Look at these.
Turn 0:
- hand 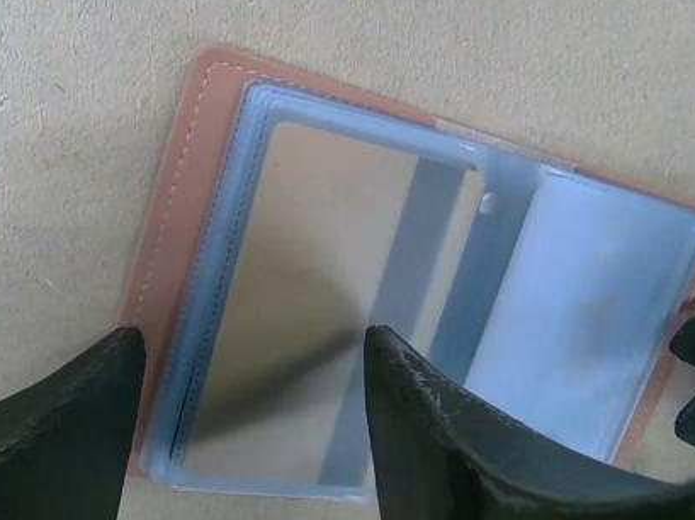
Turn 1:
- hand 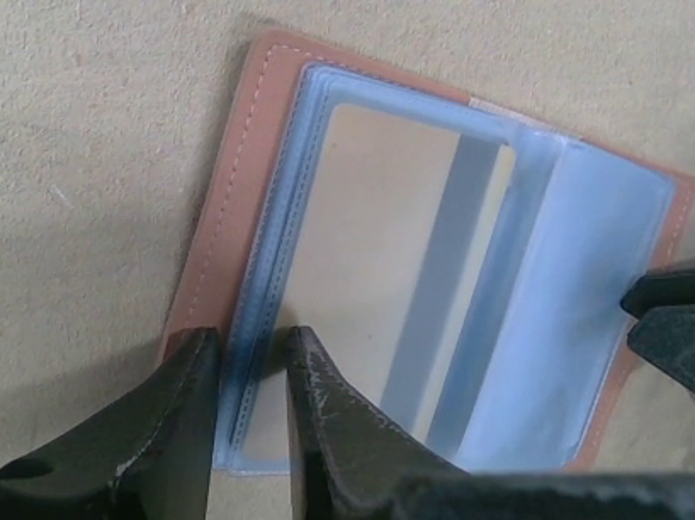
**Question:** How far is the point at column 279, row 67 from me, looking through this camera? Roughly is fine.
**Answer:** 138 mm

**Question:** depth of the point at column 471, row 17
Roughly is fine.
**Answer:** 160 mm

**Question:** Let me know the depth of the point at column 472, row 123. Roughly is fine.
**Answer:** 164 mm

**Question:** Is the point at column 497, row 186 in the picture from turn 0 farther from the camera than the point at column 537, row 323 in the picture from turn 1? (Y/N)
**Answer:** N

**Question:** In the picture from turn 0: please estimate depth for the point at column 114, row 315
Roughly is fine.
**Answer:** 148 mm

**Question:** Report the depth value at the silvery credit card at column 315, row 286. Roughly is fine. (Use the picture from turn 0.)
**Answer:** 161 mm

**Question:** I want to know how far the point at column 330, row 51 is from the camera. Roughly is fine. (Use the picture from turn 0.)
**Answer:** 146 mm

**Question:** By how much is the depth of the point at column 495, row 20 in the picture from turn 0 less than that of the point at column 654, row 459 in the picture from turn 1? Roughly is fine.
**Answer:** 108 mm

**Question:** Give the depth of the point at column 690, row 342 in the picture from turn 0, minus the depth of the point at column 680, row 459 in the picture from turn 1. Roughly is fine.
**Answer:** -94 mm

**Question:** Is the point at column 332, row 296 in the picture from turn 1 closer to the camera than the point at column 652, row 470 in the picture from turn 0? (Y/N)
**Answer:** Y

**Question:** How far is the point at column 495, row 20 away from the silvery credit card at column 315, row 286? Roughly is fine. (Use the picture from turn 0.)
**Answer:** 76 mm

